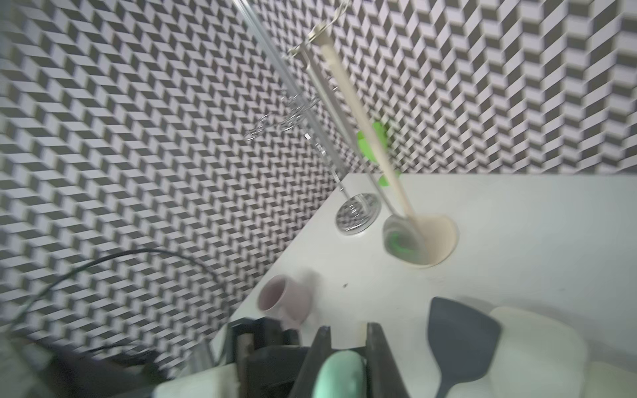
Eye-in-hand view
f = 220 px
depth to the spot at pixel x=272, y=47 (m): 0.676
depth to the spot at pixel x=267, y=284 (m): 0.548
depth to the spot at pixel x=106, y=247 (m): 0.526
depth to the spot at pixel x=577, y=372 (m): 0.231
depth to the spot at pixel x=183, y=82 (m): 0.580
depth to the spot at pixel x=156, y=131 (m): 0.558
